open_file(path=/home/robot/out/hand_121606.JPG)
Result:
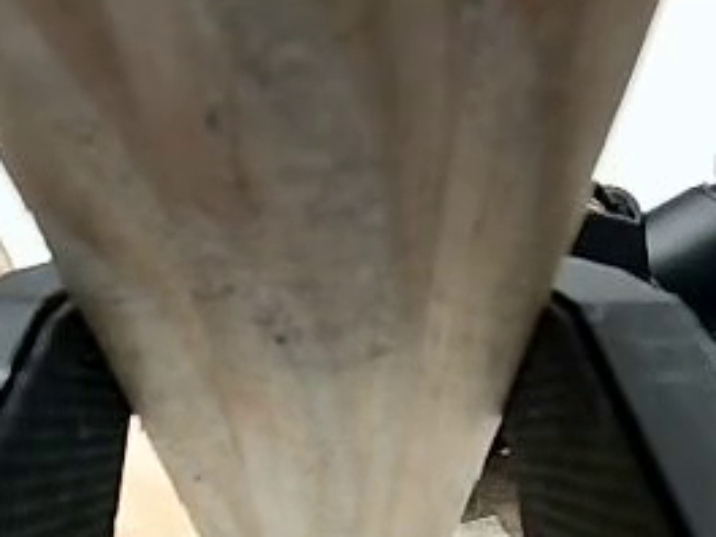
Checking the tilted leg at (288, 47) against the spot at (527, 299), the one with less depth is the tilted leg at (288, 47).
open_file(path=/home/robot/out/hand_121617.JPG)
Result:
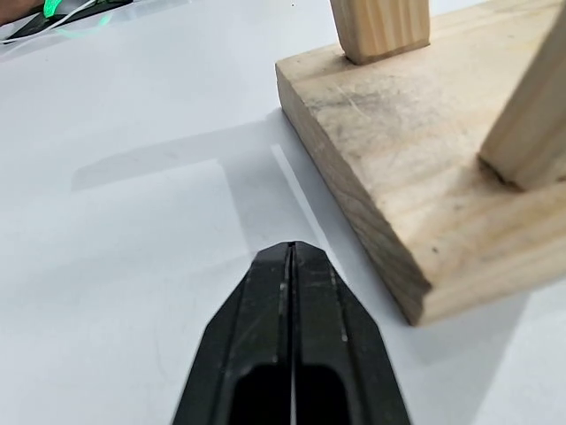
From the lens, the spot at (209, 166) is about 13.9 centimetres away.
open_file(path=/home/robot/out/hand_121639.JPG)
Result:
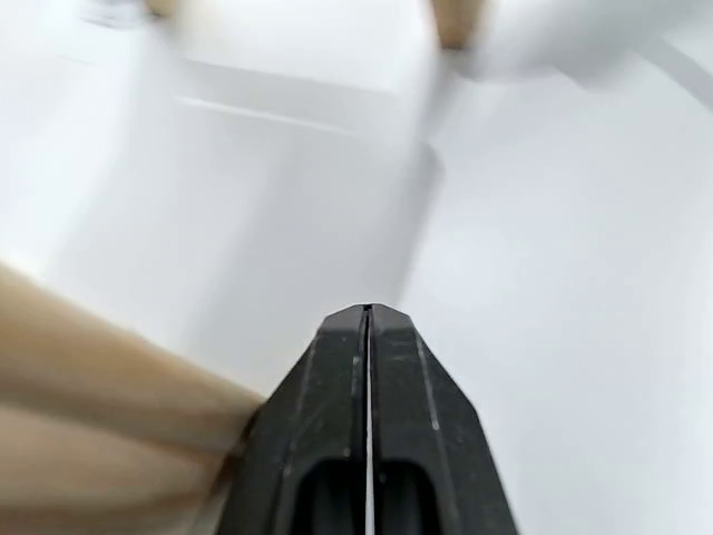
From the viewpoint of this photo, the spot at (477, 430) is 5.7 centimetres away.
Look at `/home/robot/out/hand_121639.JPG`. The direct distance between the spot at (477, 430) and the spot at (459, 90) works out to 13.8 centimetres.
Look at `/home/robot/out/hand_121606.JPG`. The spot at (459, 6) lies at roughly 5.0 centimetres from the camera.
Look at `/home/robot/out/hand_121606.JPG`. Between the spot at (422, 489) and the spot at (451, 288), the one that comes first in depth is the spot at (451, 288).
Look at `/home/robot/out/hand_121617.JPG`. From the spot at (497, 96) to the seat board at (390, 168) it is 5.6 centimetres.
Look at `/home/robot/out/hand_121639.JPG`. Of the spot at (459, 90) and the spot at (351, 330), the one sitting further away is the spot at (459, 90).
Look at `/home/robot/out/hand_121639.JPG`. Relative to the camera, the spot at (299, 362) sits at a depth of 6.6 centimetres.
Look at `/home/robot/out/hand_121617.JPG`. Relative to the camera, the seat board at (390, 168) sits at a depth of 8.9 centimetres.
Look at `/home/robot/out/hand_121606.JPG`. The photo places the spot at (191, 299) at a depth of 6.6 centimetres.
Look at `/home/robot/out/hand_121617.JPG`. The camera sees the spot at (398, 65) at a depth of 12.6 centimetres.
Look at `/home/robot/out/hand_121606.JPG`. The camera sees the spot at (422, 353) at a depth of 7.3 centimetres.
